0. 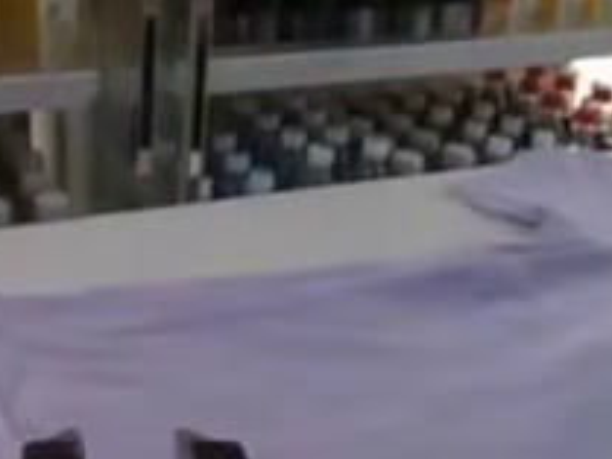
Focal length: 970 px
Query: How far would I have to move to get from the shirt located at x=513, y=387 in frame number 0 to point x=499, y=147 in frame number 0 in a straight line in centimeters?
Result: Close to 98.3 cm.
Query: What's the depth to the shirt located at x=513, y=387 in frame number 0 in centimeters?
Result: It's roughly 42.7 cm from the lens.
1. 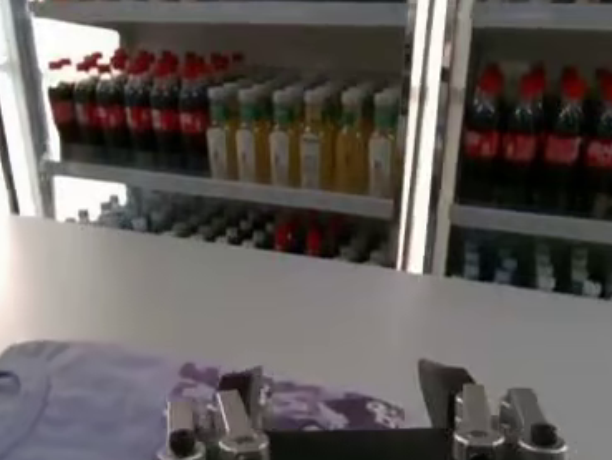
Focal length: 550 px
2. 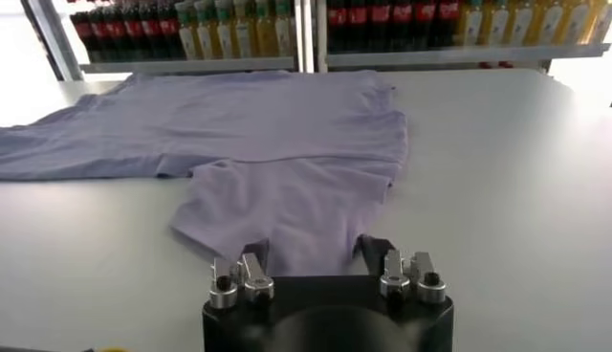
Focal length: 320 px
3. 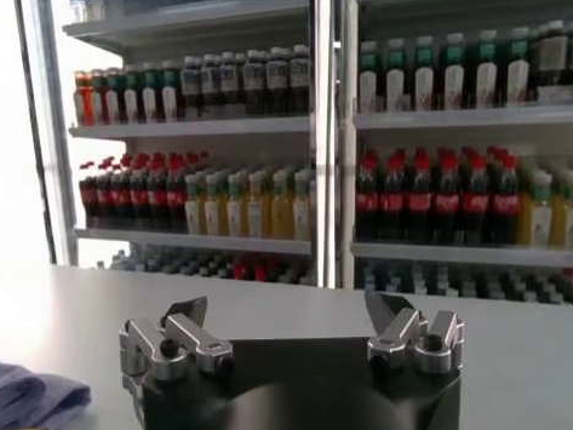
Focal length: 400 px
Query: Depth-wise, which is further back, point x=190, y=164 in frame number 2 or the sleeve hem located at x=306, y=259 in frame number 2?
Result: The farther one is point x=190, y=164 in frame number 2.
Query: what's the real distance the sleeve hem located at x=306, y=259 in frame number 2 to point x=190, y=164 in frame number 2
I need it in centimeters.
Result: Looks like 19.5 cm.
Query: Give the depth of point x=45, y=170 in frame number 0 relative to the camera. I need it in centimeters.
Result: It's 112.8 cm away.
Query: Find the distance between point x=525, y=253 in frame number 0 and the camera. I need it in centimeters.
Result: Its depth is about 53.1 cm.
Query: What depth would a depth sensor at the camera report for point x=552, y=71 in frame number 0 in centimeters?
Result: Close to 159.3 cm.
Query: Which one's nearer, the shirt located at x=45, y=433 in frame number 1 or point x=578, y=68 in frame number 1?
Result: The shirt located at x=45, y=433 in frame number 1 is closer to the camera.
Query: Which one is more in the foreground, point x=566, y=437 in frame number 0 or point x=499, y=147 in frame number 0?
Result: Point x=566, y=437 in frame number 0 is in front.
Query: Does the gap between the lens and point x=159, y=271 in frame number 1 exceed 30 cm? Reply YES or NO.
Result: YES.
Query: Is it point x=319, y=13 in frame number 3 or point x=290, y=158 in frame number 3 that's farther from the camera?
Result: Point x=290, y=158 in frame number 3, it's more distant.
